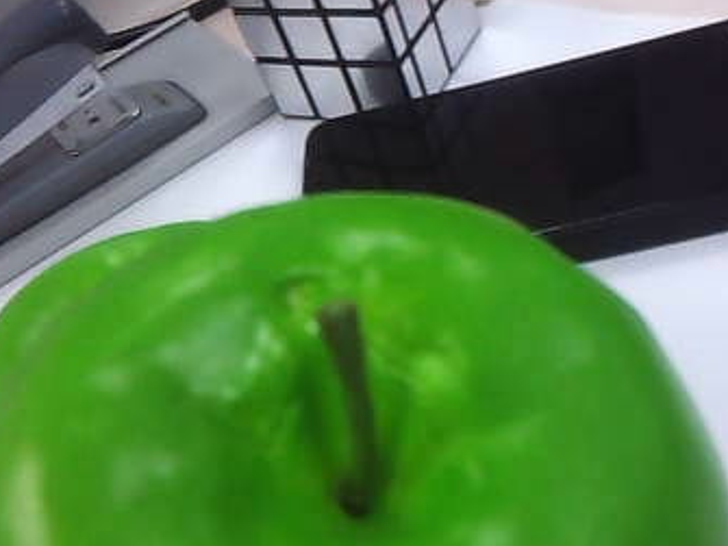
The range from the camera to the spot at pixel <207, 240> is 99 millimeters.
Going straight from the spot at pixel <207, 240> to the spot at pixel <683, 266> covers 180 millimeters.
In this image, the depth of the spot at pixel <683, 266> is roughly 250 millimeters.
